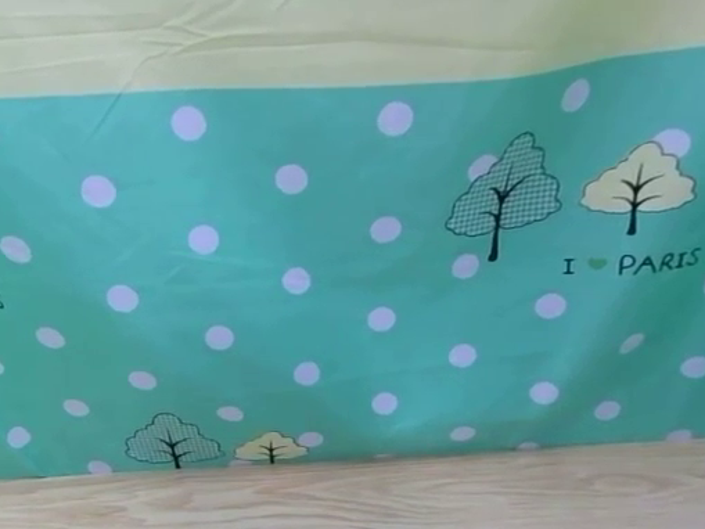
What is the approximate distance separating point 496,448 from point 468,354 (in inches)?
5.88

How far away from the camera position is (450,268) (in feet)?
2.047

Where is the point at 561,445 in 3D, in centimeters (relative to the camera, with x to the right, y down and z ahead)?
(22.4, 22.0, 74.6)

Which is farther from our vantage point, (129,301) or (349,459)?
(349,459)

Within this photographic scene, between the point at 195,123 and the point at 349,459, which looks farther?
the point at 349,459

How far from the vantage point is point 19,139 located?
458 mm

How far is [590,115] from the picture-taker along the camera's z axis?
23.67 inches

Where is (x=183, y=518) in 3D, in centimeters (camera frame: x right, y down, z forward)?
(-16.1, 27.6, 59.0)

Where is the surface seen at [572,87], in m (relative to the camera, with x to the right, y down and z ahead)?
(0.163, -0.148, 0.583)

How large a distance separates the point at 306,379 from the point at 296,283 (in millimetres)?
108

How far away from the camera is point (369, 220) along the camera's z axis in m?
0.576

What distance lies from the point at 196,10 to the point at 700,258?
0.487 metres

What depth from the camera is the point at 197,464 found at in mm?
667

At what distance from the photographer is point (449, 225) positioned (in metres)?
0.597

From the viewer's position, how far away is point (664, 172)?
61.3 cm

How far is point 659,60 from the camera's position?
57.6 centimetres

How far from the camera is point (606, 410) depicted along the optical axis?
0.725 meters

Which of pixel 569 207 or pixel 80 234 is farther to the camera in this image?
pixel 569 207

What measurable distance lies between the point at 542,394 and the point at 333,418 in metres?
0.209

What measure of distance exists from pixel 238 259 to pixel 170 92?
0.512 ft

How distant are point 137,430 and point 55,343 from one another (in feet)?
0.462
